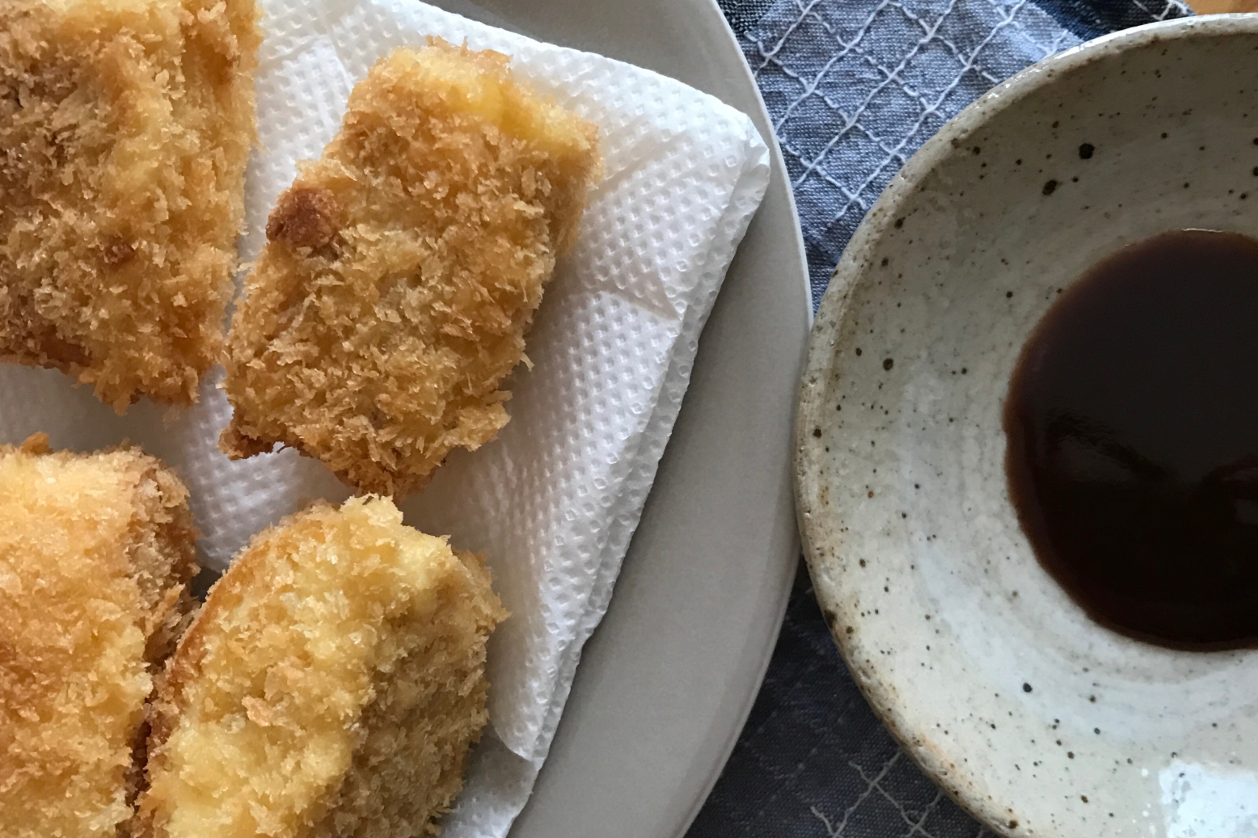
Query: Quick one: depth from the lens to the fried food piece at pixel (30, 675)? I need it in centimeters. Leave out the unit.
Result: 17.3
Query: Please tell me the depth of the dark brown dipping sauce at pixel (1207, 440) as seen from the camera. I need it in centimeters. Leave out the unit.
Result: 18.9
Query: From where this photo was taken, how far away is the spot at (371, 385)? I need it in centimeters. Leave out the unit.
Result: 17.6
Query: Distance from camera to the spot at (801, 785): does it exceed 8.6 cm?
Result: Yes.
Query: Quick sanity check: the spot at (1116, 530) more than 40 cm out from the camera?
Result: No.
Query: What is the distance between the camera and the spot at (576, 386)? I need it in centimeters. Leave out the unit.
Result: 18.2
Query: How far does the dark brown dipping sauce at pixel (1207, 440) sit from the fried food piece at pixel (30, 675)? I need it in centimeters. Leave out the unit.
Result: 16.5
